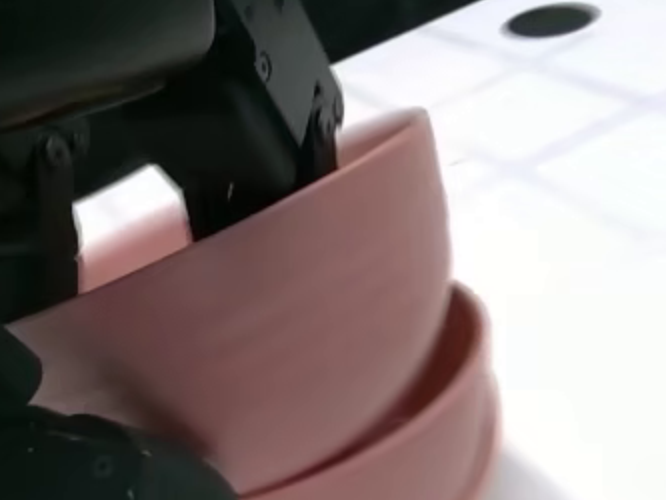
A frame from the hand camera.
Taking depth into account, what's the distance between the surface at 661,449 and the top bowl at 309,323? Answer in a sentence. The 3D distance between the surface at 661,449 and the top bowl at 309,323 comes to 6.8 inches.
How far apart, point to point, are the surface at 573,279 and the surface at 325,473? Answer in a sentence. The distance of the surface at 573,279 from the surface at 325,473 is about 8.3 inches.
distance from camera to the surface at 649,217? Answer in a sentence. Along the camera's viewing axis, the surface at 649,217 is 14.5 inches out.
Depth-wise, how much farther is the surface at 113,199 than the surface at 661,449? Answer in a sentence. The distance from the camera to the surface at 113,199 exceeds that to the surface at 661,449 by 8.7 inches.
